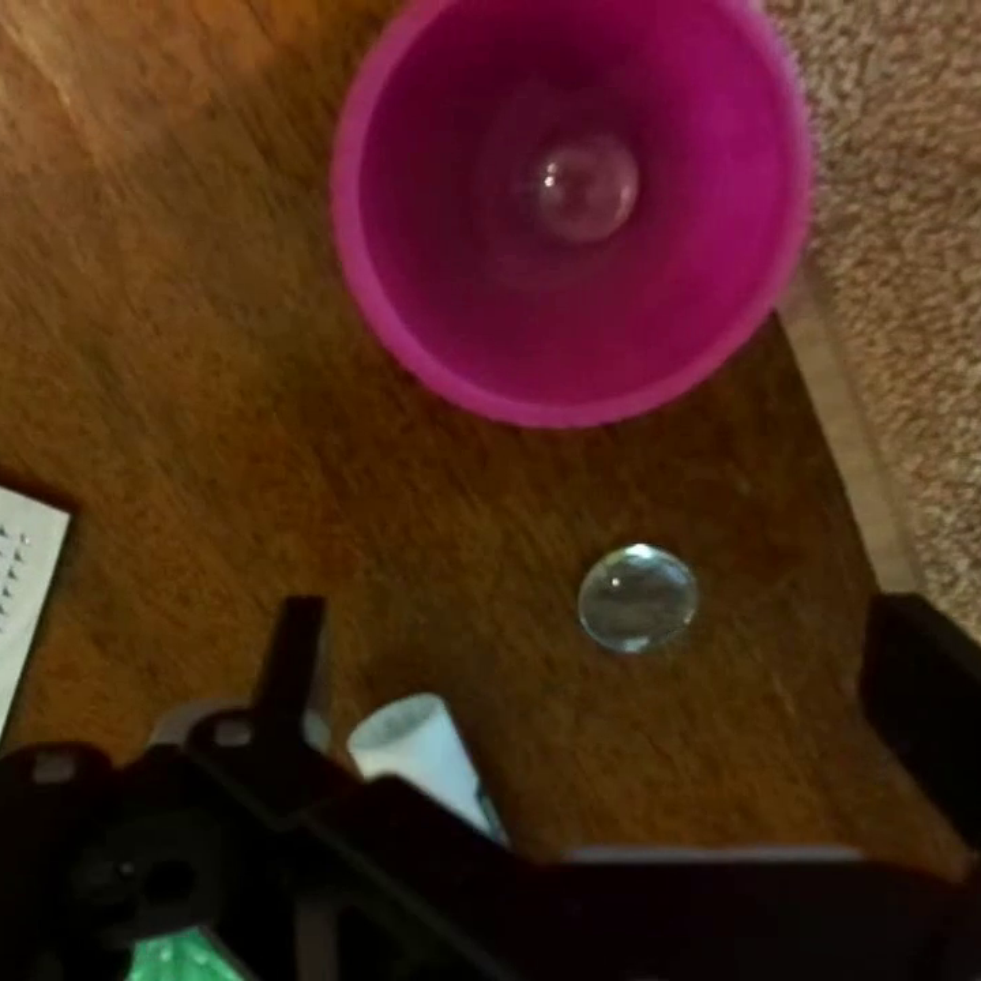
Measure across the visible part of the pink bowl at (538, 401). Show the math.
True size ~ 5.9 cm
Edges: (333, 214), (810, 214)
Size in the image = 810 - 333 = 477 px
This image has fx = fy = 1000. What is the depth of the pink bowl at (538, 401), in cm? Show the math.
Depth = focal length * true size / size in the image = 1000 * 5.9 / 477 = 12.4 cm
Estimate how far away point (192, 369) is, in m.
0.17
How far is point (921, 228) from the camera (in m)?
0.15
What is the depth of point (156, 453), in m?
0.17
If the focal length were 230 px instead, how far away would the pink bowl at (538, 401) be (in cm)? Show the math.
Depth = focal length * true size / size in the image = 230 * 5.9 / 477 = 2.8 cm
